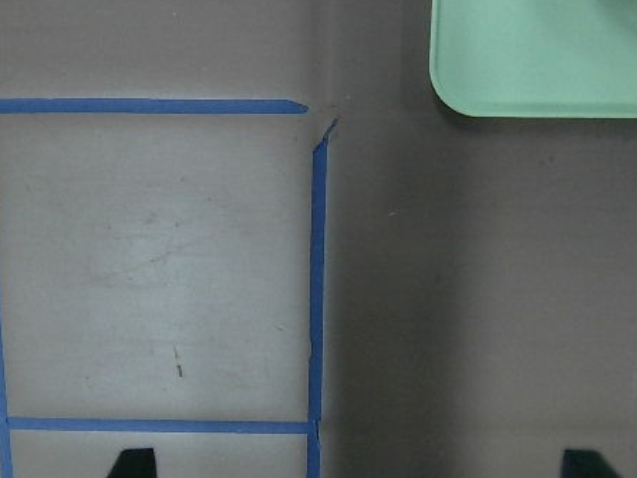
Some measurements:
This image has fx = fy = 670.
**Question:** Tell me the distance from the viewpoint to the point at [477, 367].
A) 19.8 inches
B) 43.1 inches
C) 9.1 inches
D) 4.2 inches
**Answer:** A

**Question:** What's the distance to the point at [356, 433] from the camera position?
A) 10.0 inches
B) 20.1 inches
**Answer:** B

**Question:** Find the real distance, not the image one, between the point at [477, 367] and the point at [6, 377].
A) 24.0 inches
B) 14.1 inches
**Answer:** B

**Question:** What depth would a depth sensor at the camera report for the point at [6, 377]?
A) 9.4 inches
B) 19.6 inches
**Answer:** B

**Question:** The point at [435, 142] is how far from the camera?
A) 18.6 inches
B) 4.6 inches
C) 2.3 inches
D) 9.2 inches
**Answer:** A

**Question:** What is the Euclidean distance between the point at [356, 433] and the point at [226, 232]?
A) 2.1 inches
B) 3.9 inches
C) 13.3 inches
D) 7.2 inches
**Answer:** D

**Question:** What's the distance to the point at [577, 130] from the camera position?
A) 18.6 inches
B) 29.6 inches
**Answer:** A

